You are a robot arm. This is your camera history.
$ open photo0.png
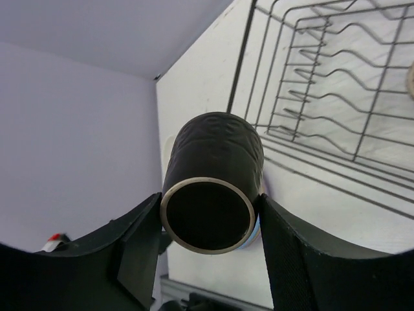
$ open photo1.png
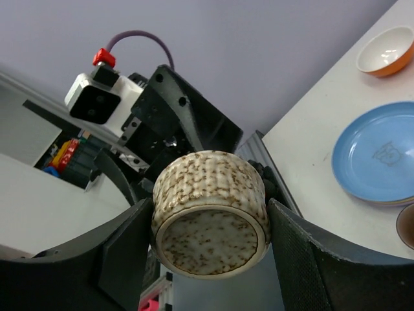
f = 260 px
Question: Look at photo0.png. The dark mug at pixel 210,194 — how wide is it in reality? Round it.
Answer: 0.05 m.

